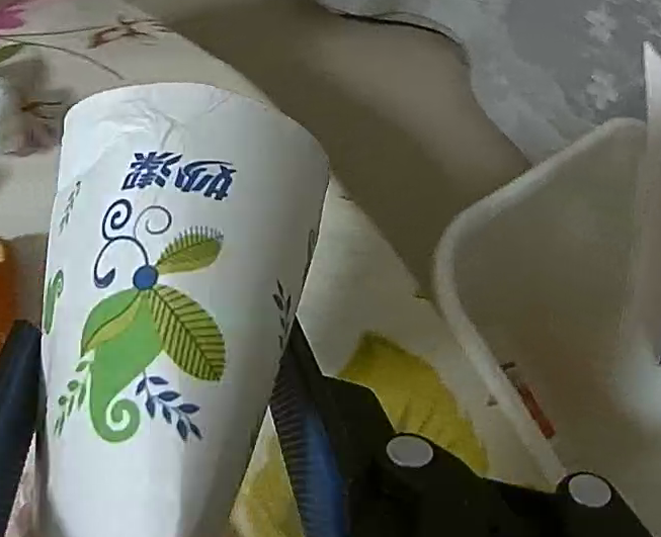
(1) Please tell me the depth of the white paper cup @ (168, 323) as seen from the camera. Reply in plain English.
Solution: Roughly 8.1 centimetres.
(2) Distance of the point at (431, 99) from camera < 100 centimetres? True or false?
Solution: True.
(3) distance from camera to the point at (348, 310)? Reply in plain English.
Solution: About 28.0 centimetres.
